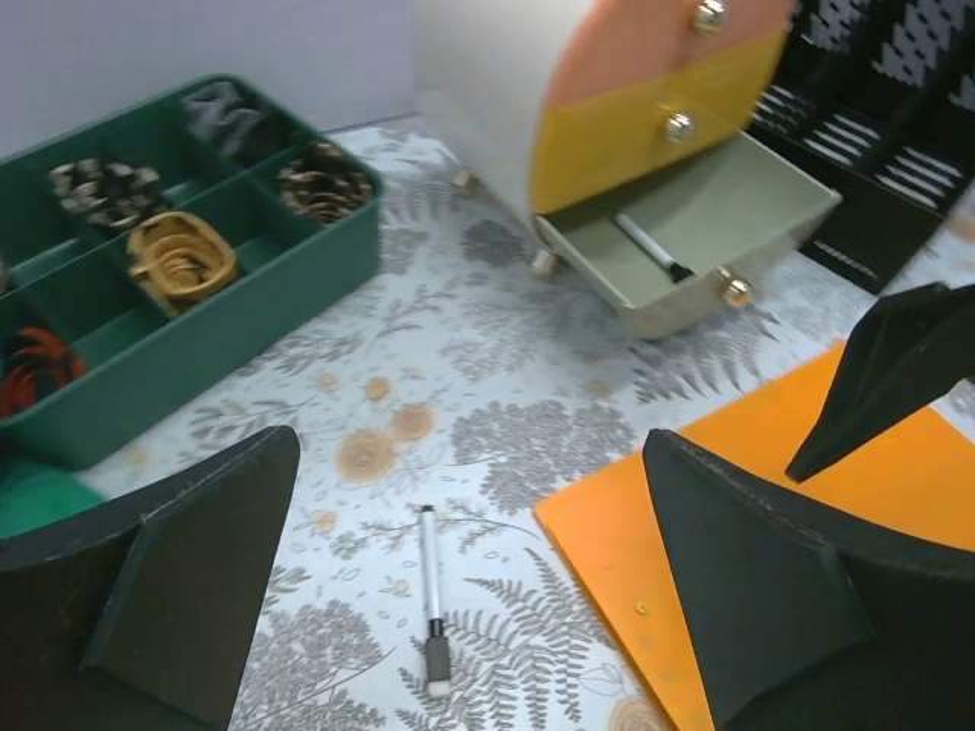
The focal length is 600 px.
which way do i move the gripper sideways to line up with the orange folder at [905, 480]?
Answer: right
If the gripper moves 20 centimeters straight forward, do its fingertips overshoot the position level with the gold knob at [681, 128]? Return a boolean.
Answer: false
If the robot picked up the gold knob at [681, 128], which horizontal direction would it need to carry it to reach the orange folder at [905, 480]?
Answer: right
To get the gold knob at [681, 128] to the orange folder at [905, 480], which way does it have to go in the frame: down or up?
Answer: down
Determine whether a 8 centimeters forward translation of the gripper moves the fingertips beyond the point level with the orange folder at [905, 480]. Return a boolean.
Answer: false
